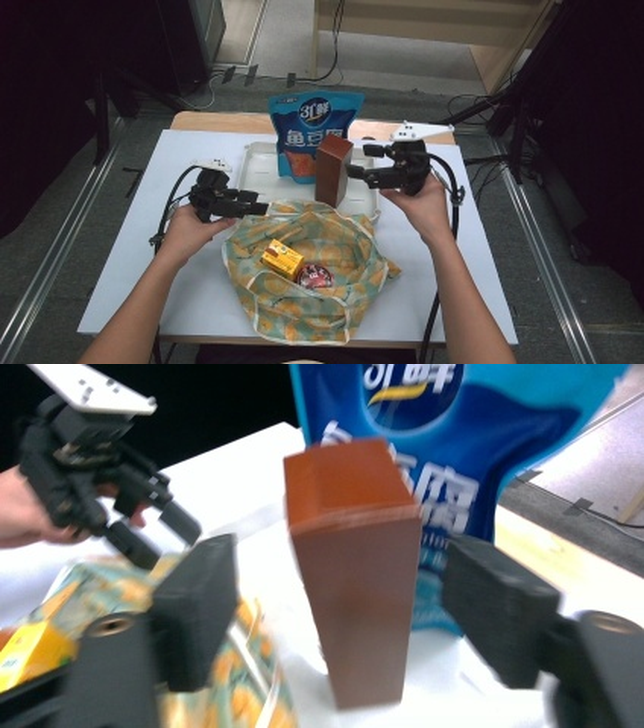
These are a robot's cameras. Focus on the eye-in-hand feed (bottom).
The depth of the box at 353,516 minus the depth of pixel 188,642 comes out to 48 mm.
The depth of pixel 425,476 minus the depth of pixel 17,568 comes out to -208 mm.
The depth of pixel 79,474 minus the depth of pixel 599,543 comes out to -961 mm.
